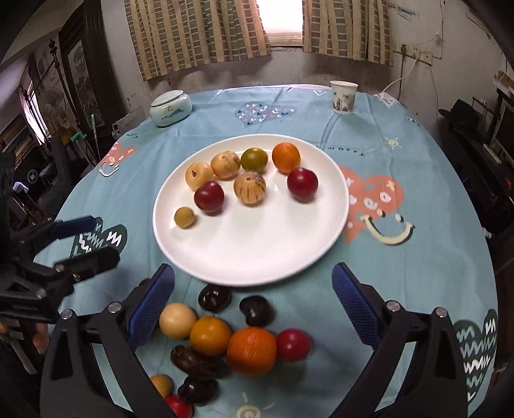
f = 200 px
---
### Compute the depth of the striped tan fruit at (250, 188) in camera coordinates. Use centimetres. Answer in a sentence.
The distance from the camera to the striped tan fruit at (250, 188) is 23.9 cm.

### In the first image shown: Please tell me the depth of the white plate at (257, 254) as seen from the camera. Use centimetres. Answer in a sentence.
The distance from the camera to the white plate at (257, 254) is 21.4 cm.

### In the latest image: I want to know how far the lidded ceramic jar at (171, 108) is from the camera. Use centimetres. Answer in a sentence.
The lidded ceramic jar at (171, 108) appears at a camera distance of 47.5 cm.

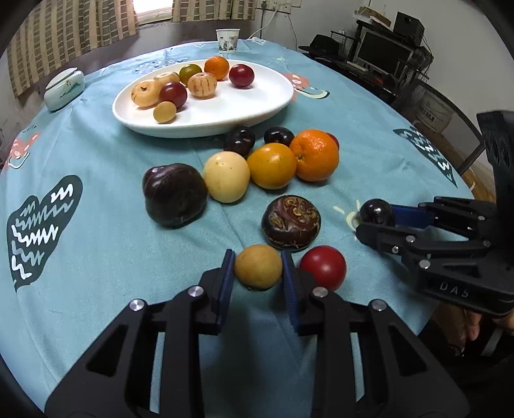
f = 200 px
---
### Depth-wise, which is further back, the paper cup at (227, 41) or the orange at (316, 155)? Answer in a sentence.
In this photo, of the paper cup at (227, 41) and the orange at (316, 155), the more distant one is the paper cup.

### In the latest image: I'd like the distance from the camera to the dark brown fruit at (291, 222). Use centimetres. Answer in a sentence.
The dark brown fruit at (291, 222) lies at roughly 12.6 cm from the camera.

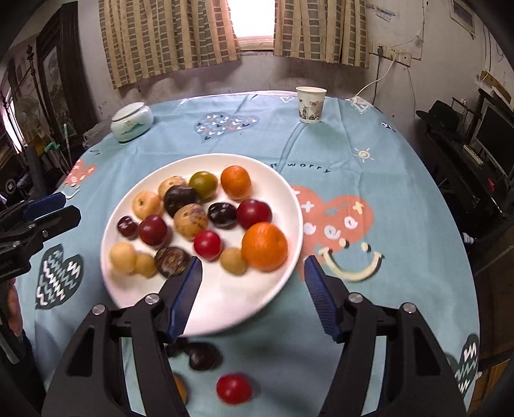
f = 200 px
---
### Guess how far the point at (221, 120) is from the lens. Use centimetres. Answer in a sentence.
Measured from the camera, the point at (221, 120) is 46.2 cm away.

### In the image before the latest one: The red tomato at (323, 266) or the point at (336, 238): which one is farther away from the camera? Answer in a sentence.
Comparing how far the red tomato at (323, 266) and the point at (336, 238) are from the camera, the farther is the point at (336, 238).

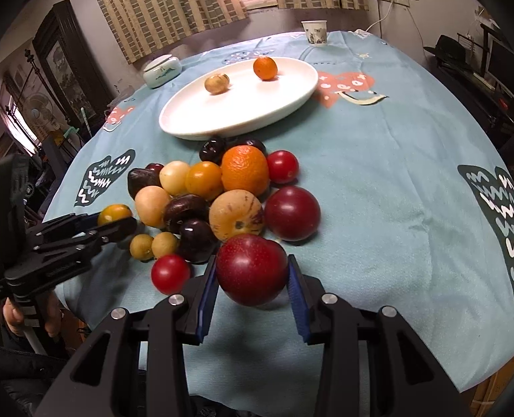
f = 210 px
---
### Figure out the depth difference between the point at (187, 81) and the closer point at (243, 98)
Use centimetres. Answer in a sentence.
How much farther the point at (187, 81) is than the point at (243, 98) from the camera: 16.3 cm.

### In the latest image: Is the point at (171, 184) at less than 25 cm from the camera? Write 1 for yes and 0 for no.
1

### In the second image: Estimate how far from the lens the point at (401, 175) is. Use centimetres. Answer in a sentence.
Judging by eye, the point at (401, 175) is 19.7 cm from the camera.

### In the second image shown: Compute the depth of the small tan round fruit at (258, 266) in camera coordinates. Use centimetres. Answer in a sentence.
The z-distance from the camera to the small tan round fruit at (258, 266) is 10.3 cm.

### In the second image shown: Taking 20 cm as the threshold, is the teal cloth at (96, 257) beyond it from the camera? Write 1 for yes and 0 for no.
0

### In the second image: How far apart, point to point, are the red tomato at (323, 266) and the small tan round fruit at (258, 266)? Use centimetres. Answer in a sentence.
The small tan round fruit at (258, 266) lies at a distance from the red tomato at (323, 266) of about 3.8 cm.

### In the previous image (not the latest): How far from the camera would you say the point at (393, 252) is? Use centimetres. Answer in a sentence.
The point at (393, 252) appears at a camera distance of 19.3 cm.

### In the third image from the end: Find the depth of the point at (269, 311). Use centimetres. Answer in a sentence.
The range from the camera to the point at (269, 311) is 10.7 cm.

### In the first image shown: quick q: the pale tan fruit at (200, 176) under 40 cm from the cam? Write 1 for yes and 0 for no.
1

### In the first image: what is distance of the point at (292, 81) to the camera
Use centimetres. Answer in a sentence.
The camera is separated from the point at (292, 81) by 94.5 cm.

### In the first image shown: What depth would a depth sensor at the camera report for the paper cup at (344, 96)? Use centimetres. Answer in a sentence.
Seen from the camera, the paper cup at (344, 96) lies at a depth of 38.6 cm.

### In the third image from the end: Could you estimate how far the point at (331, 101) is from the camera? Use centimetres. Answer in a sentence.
The point at (331, 101) has a depth from the camera of 29.4 cm.

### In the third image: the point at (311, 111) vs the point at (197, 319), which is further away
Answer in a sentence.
In terms of distance to the camera, between the point at (311, 111) and the point at (197, 319) the larger belongs to the point at (311, 111).

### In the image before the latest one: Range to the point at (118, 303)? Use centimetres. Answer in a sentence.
The camera is separated from the point at (118, 303) by 15.0 cm.

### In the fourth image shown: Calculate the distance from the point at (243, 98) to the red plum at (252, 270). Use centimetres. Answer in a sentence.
A straight line from the point at (243, 98) to the red plum at (252, 270) would be 28.5 cm long.

